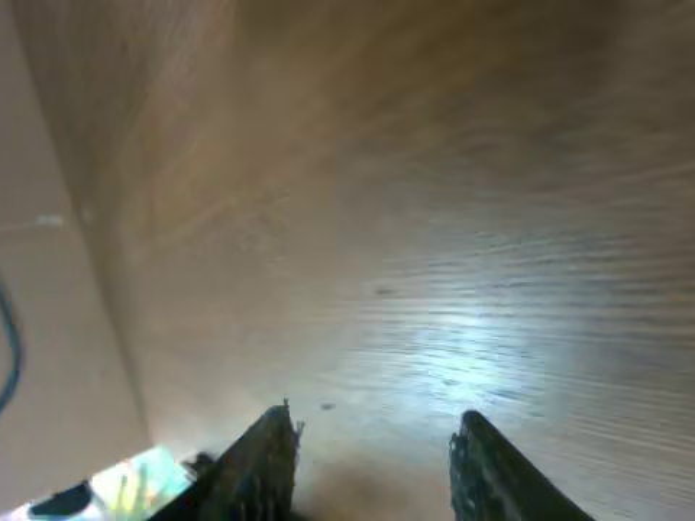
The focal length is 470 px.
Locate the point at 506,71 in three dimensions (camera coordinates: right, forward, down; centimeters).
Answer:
(3.9, 11.2, -4.6)

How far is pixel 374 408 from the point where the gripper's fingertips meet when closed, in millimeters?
112

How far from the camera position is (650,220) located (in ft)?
0.306

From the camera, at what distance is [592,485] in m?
0.121

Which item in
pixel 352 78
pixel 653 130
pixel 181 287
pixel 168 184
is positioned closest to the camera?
pixel 653 130

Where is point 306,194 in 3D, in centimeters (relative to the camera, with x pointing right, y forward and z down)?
(-1.7, 20.2, -2.8)

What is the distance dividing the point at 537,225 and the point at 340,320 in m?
0.110

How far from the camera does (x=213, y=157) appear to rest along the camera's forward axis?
0.909 ft

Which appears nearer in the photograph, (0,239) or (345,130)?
(345,130)

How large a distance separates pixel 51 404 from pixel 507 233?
0.845 metres

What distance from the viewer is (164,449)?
73.6cm

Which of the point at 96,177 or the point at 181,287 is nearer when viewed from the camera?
the point at 181,287

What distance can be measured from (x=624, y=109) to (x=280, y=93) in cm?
14.2

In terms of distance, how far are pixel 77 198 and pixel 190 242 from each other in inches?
21.43

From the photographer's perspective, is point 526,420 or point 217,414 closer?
point 526,420

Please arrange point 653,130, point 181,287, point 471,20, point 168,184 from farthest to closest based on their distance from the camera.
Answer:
1. point 181,287
2. point 168,184
3. point 471,20
4. point 653,130

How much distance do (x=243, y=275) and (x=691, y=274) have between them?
0.767 ft

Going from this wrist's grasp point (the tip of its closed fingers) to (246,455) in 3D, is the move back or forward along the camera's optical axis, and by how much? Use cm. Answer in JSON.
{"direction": "back", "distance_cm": 2.3}

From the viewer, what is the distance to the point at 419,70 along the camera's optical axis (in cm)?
13.4

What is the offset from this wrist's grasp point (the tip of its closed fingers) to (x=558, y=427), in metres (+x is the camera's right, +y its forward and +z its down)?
(0.052, 0.031, 0.012)

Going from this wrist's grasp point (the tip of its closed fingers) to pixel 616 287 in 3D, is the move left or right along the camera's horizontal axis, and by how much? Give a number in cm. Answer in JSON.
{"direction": "right", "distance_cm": 5.5}

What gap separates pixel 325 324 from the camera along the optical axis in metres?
0.219

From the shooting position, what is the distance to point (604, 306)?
0.348 ft

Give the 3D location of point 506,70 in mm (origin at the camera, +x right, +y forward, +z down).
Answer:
(39, 112, -46)

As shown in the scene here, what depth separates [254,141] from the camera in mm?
229

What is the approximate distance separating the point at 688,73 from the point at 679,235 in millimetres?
31

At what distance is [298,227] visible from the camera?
0.215 meters
